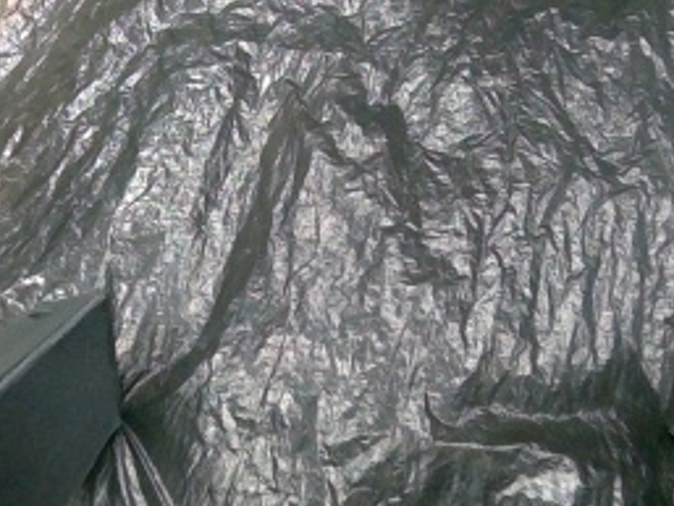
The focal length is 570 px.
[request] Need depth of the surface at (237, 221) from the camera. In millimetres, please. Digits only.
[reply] 122
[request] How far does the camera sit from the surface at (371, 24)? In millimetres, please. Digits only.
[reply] 147
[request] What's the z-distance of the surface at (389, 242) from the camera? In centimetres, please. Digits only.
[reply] 12.2
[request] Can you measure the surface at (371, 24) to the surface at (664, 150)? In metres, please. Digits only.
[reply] 0.077
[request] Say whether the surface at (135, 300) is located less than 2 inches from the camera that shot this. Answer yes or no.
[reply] No
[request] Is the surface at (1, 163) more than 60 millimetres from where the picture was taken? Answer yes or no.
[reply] Yes
